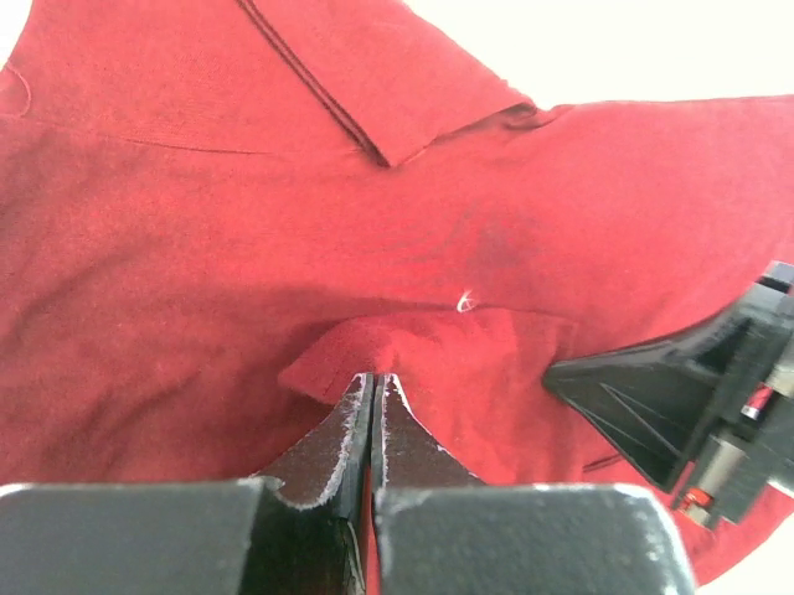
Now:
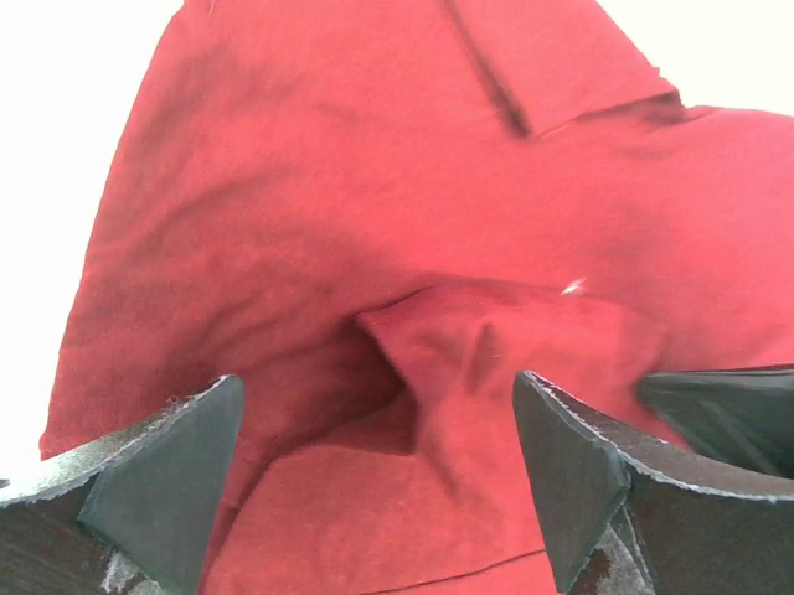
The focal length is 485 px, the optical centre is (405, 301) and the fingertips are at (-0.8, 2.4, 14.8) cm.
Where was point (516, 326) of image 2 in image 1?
[418, 349]
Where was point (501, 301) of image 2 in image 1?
[393, 328]
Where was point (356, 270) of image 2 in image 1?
[244, 325]
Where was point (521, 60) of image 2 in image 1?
[365, 98]
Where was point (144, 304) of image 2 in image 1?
[14, 406]
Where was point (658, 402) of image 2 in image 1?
[563, 390]
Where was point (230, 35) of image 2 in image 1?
[56, 123]
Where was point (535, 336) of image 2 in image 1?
[439, 355]
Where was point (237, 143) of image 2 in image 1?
[87, 225]
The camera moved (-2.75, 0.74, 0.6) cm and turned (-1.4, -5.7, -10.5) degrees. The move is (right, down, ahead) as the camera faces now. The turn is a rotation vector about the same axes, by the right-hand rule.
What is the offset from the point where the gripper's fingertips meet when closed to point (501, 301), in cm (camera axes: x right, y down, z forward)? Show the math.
Match in image 1: (393, 328)
Lens distortion: small
With the camera's turn undone = (393, 328) rotated by (1.4, 5.7, 10.5) degrees = (437, 318)
Disparity in x = 437 - 501 = -64 px
Pixels from centre = 437 - 405 = 32 px
Depth = (focal length × move right - pixels from centre × move ahead) / disparity = (485 × (-2.75) - 32 × 0.6) / (-64) = (-1333.75 - 19.2) / (-64) = -1352.95 / (-64) = 21.1 cm
Right of the camera = (x - centre x) × depth / focal length = (501 - 405) × 21.1 / 485 = 4.2 cm
Down from the camera = (y - centre y) × depth / focal length = (301 - 301) × 21.1 / 485 = 0.0 cm
Offset = (right, down, depth) - fingertips = (4.2, 0.0, 21.1) - (-0.8, 2.4, 14.8) = (5.0, -2.4, 6.3) cm
Between the fingers? no
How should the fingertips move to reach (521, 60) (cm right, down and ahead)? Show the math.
Match in image 1: (365, 98)
Lens distortion: small
With the camera's turn undone = (365, 98) rotated by (1.4, 5.7, 10.5) degrees = (452, 84)
Disparity in x = 452 - 521 = -69 px
Pixels from centre = 452 - 405 = 47 px
Depth = (focal length × move right - pixels from centre × move ahead) / disparity = (485 × (-2.75) - 47 × 0.6) / (-69) = (-1333.75 - 28.2) / (-69) = -1361.95 / (-69) = 19.7 cm
Right of the camera = (x - centre x) × depth / focal length = (521 - 405) × 19.7 / 485 = 4.7 cm
Down from the camera = (y - centre y) × depth / focal length = (60 - 301) × 19.7 / 485 = -9.8 cm
Offset = (right, down, depth) - fingertips = (4.7, -9.8, 19.7) - (-0.8, 2.4, 14.8) = (5.5, -12.2, 4.9) cm
Between the fingers? no
